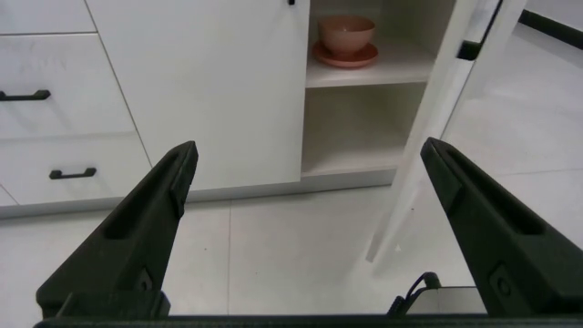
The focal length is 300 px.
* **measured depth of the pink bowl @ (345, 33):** 28.1 inches
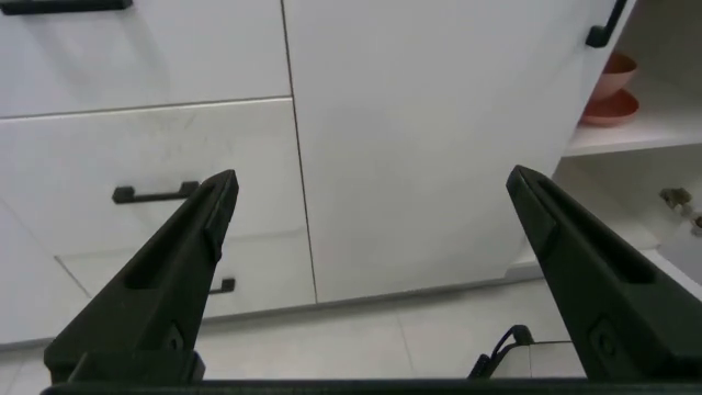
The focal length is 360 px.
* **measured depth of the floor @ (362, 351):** 28.7 inches
